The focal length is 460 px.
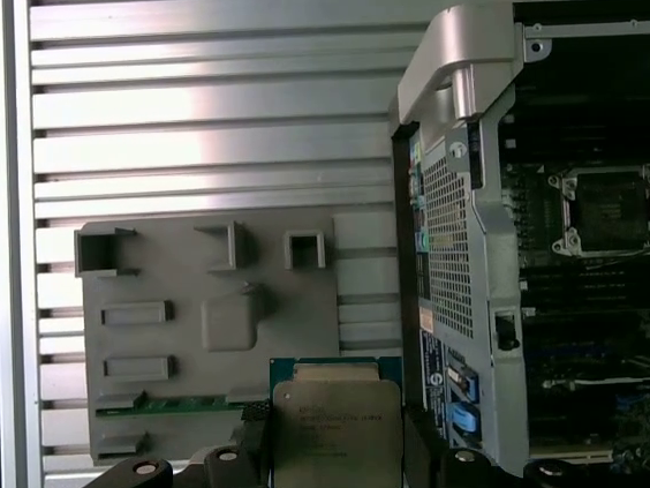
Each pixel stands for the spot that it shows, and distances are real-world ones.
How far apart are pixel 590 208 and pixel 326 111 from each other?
0.778 ft

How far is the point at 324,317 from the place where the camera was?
1.294 ft

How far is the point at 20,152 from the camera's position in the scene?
393 millimetres

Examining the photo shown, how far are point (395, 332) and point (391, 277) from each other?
1.90 inches

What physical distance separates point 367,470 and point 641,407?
1.145 feet

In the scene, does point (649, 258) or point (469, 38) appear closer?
point (469, 38)

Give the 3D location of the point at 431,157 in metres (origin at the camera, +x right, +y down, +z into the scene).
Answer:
(0.075, -0.061, 0.324)

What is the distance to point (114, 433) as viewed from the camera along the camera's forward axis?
38.3cm

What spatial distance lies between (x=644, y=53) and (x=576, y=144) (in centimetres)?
12.0

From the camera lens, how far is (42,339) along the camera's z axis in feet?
1.280

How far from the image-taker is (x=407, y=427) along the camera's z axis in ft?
0.481

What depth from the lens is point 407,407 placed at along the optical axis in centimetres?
15.1

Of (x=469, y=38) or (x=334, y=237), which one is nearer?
(x=469, y=38)

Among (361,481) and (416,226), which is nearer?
(361,481)

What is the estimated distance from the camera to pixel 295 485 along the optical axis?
14.8cm

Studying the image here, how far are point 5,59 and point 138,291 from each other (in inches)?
9.50

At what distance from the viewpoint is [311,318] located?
0.394m

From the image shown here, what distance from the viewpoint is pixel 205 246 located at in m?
0.391

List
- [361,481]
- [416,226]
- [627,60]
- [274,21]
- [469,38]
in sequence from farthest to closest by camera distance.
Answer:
[274,21] > [416,226] > [627,60] > [469,38] > [361,481]

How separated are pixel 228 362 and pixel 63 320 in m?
0.151

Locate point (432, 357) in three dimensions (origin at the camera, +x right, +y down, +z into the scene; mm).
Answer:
(90, 94, 385)

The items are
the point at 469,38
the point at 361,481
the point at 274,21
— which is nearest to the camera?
the point at 361,481

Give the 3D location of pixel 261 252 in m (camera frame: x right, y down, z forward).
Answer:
(-0.055, 0.007, 0.393)
